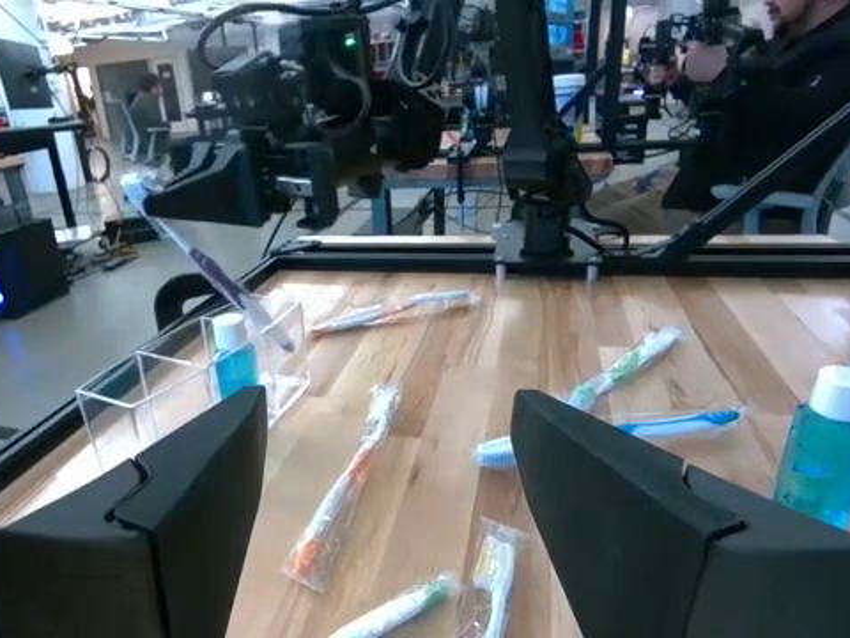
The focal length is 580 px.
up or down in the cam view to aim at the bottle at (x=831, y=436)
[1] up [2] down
[2] down
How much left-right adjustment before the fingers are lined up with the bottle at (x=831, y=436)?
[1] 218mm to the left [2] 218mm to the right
[2] 218mm to the right
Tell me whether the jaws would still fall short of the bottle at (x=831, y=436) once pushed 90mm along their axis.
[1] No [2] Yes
[2] Yes
